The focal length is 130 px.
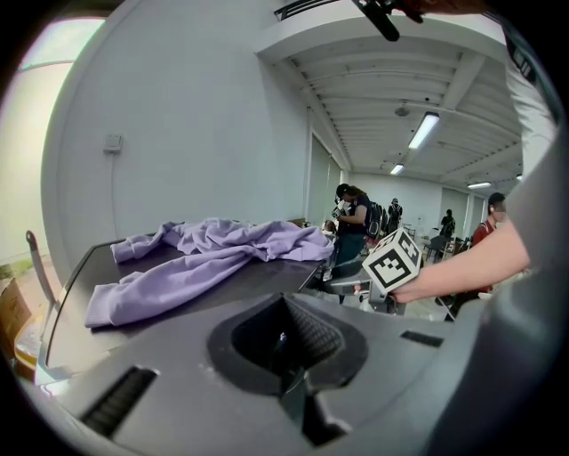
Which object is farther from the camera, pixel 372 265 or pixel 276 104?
pixel 276 104

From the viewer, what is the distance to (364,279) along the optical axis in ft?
0.699

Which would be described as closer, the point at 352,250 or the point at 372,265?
the point at 372,265

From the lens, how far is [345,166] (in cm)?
381.9

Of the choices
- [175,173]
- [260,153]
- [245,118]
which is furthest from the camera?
[260,153]

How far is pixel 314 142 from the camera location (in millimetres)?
2248

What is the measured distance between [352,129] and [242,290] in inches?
129.90

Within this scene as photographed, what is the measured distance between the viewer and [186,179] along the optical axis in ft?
2.060

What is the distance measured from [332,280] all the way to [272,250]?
0.467 ft

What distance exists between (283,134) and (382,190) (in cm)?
414.1

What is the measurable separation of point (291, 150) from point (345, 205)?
0.886m

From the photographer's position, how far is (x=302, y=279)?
0.211 metres

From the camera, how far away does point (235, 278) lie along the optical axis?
0.660 feet

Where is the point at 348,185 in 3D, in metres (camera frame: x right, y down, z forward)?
(0.795, -0.496, 1.462)

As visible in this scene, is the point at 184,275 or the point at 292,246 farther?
the point at 292,246

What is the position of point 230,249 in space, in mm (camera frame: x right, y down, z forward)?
(-92, 40, 230)

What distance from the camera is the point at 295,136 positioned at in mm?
1435

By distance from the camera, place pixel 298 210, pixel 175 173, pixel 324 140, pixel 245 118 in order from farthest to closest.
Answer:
1. pixel 324 140
2. pixel 298 210
3. pixel 245 118
4. pixel 175 173

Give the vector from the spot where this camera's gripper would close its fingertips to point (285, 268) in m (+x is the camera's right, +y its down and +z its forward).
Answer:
(-0.001, 0.023, 0.130)

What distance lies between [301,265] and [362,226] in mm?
1383

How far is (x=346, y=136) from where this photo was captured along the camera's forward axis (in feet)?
8.426

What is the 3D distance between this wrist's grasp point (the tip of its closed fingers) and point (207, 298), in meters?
0.120

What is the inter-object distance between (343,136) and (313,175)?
54.86 inches

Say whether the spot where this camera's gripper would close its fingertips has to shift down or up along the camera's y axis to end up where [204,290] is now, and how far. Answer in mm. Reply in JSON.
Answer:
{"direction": "down", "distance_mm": 34}

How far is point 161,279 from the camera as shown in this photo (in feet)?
0.462

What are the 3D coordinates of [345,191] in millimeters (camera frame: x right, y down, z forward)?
(742, -416, 1460)

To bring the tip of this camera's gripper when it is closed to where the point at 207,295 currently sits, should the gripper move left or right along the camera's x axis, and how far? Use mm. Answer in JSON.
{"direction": "left", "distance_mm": 108}
